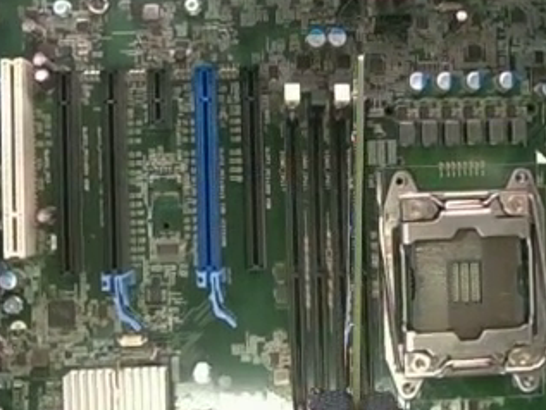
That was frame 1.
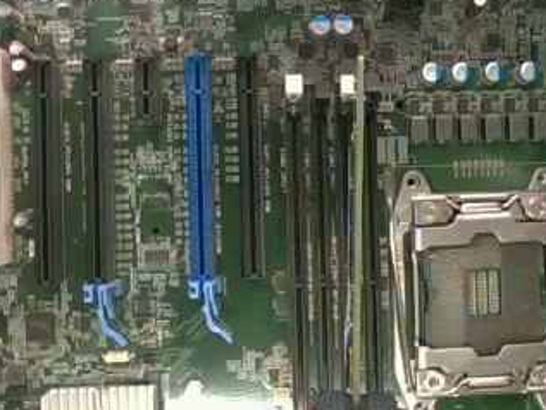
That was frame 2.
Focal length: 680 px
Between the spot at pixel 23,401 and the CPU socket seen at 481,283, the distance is 8 in.
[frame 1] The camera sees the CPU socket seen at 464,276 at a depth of 12 in.
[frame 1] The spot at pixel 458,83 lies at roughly 12 in from the camera.
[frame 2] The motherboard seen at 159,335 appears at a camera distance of 11 in.
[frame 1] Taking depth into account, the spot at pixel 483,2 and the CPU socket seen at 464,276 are 5 in apart.
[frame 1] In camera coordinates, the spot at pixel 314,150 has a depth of 12 in.
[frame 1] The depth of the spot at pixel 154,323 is 12 in.
